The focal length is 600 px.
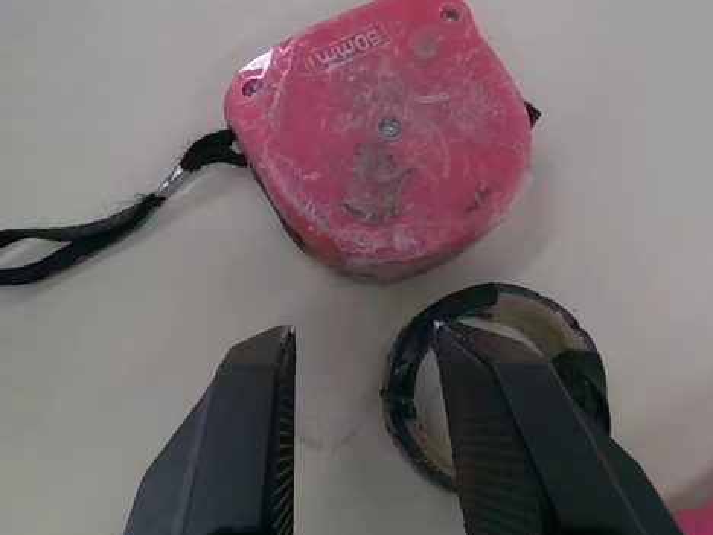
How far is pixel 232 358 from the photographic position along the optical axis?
3.09 inches

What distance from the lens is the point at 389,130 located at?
0.413ft

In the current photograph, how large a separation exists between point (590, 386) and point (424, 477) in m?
0.04

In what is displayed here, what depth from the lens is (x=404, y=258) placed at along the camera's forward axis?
0.12 m

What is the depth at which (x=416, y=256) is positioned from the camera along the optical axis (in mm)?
119

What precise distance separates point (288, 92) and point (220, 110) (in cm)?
3.1

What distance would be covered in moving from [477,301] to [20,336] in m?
0.10

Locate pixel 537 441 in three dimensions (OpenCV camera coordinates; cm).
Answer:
(1.9, 1.9, 6.5)

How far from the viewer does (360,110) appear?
0.416ft

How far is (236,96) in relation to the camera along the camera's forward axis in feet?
0.42

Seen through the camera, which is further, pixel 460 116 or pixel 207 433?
pixel 460 116

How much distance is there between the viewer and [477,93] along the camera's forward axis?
13.0cm

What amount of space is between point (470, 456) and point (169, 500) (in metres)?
0.04

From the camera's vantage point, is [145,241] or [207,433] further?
[145,241]

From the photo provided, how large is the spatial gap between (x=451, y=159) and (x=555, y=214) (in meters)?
0.04

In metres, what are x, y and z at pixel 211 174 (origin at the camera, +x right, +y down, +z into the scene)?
(-0.036, -0.023, 0.145)

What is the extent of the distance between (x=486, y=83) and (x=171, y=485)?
10.5 centimetres

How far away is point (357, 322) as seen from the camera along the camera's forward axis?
0.448ft

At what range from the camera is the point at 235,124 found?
126mm

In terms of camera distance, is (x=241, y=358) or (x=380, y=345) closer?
(x=241, y=358)

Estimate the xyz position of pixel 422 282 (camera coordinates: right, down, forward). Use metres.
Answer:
(0.015, 0.004, 0.141)
